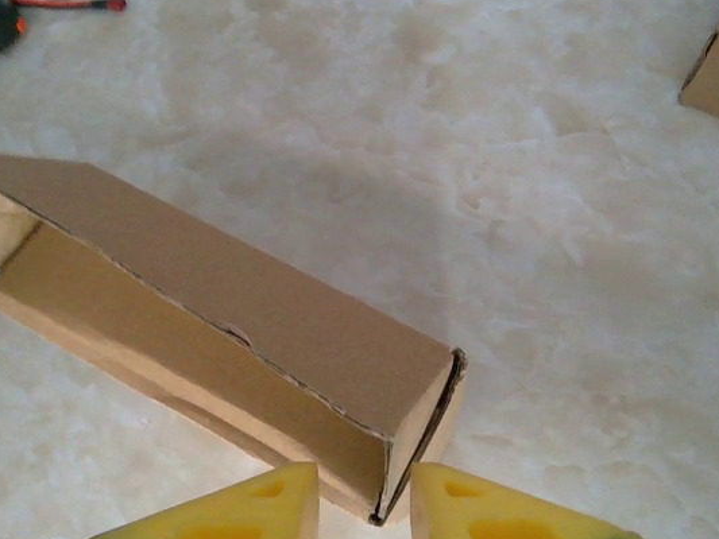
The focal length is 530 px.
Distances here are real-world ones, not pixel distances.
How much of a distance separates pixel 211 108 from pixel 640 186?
298 millimetres

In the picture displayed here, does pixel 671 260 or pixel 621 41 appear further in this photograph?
pixel 621 41

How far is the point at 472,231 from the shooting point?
326 mm

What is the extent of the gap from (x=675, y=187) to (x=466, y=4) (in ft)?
0.662

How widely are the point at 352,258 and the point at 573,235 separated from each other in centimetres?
13.3

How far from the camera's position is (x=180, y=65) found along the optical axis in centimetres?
41.7

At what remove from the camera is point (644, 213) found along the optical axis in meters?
0.314

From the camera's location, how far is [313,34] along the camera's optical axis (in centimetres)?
41.0

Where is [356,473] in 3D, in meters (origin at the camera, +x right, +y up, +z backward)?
(-0.001, -0.057, -0.146)

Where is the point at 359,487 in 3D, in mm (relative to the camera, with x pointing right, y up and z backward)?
(0, -61, -146)

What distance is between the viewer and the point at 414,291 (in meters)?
0.316

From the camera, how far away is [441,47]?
0.386 meters

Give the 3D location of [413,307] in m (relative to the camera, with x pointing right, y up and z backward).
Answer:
(0.032, -0.023, -0.312)

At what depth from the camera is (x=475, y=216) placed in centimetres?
33.0

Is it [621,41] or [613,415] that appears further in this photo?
[621,41]

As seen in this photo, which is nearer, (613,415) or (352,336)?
(352,336)

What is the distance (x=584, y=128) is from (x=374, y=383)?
0.282m

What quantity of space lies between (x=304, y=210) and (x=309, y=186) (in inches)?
0.73

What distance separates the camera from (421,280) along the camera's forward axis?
1.043 feet

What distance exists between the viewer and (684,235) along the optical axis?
305 millimetres

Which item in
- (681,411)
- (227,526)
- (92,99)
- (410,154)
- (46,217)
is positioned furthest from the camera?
(92,99)

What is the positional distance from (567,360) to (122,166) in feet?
1.072

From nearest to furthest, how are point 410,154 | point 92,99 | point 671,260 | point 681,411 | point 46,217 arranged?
point 46,217
point 681,411
point 671,260
point 410,154
point 92,99
